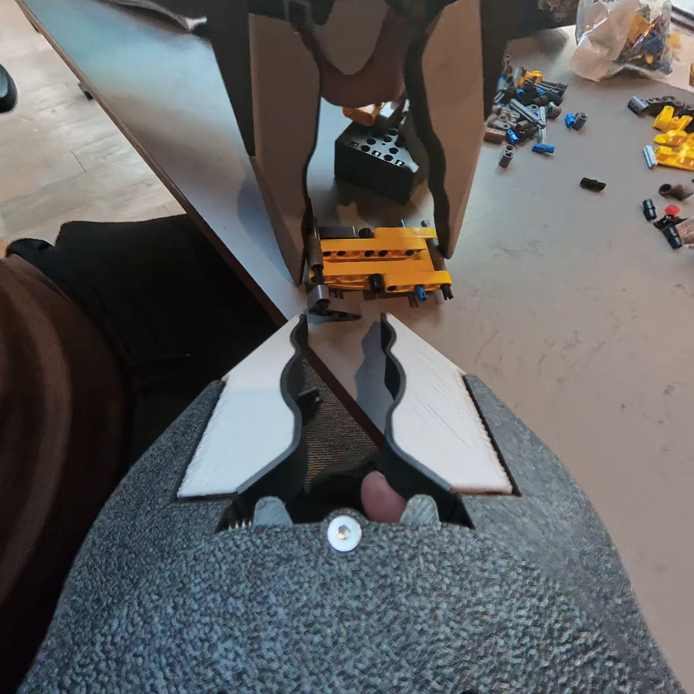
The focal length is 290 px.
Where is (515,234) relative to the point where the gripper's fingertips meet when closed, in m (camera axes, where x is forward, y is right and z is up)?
(0.042, 0.113, 0.061)

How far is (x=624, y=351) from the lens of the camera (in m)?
0.164

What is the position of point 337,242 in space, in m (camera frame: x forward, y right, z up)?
(0.158, -0.005, 0.057)

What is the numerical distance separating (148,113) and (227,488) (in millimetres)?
292

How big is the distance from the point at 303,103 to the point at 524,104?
0.834 ft

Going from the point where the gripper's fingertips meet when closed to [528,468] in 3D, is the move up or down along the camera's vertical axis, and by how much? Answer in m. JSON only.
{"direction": "down", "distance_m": 0.042}

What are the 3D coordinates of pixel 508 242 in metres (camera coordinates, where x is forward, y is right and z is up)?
(0.192, 0.106, 0.069)

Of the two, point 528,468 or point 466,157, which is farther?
point 466,157

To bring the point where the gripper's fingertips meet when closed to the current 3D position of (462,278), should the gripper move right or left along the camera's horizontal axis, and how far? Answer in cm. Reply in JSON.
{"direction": "right", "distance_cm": 7.1}

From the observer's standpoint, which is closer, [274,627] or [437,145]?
[274,627]

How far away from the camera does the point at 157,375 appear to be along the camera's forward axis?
0.256 m

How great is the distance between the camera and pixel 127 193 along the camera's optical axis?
3.593ft

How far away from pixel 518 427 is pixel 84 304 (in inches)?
13.48

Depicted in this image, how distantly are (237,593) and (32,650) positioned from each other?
242 mm

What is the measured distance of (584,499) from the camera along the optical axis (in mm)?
62

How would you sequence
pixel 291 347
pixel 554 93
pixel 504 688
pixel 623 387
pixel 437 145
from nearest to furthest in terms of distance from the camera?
pixel 504 688, pixel 291 347, pixel 437 145, pixel 623 387, pixel 554 93

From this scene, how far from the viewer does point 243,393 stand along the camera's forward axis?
8.8 centimetres

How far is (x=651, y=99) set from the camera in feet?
0.845

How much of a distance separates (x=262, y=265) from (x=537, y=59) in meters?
0.360

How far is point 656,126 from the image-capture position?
0.252 metres

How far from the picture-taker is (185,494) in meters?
0.061

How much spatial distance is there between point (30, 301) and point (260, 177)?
0.611 feet

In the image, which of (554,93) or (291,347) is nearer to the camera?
(291,347)

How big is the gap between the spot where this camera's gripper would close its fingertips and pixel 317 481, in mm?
637

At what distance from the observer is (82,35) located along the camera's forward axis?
0.848 feet

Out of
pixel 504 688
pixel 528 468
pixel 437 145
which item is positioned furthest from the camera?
pixel 437 145

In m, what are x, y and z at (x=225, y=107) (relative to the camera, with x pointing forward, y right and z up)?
(0.231, -0.097, 0.191)
